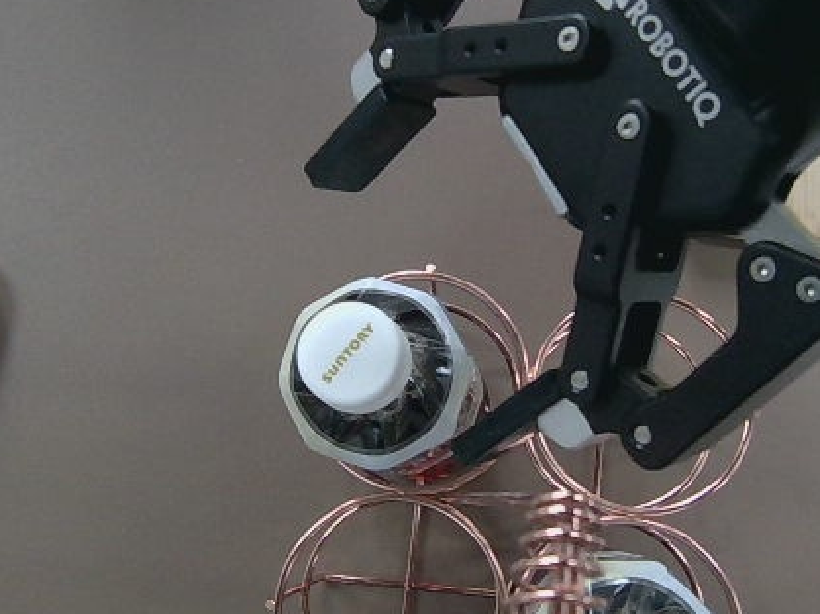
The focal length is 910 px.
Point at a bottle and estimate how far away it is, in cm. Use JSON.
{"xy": [381, 387], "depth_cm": 25.0}
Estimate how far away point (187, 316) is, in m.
0.47
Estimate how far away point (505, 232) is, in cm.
48.5
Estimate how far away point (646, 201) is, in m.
0.19
